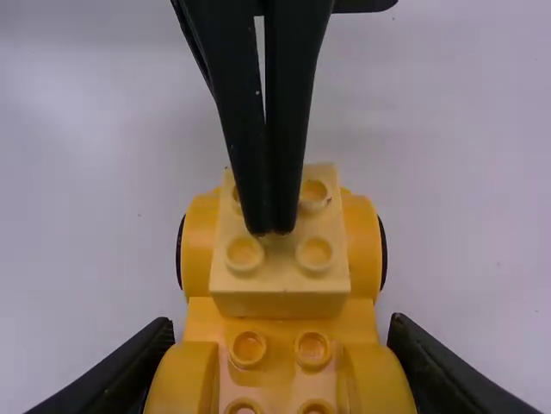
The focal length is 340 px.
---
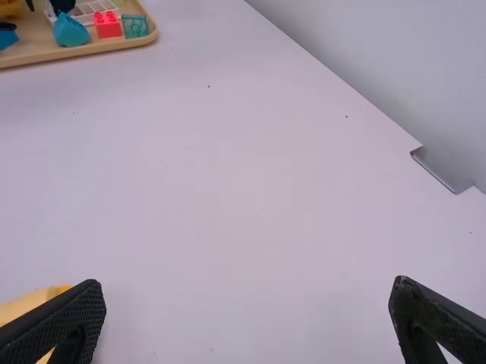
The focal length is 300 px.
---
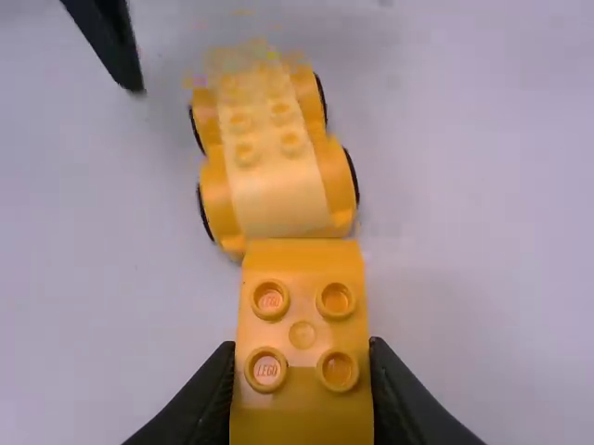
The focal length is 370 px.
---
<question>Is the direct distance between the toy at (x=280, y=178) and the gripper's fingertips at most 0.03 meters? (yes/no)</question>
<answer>no</answer>
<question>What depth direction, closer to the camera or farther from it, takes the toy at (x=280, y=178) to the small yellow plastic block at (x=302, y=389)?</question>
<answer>closer</answer>
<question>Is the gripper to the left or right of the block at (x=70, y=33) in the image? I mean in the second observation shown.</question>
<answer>right</answer>
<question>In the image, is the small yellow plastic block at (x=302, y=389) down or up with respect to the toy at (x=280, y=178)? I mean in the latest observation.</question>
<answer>down</answer>
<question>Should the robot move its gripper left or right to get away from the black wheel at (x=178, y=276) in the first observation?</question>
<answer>right</answer>
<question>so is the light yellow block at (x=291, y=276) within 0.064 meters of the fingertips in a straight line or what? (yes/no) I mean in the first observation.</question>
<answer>yes</answer>
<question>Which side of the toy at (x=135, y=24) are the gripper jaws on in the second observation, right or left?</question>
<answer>right</answer>
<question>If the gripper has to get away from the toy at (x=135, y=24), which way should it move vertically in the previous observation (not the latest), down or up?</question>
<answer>down</answer>
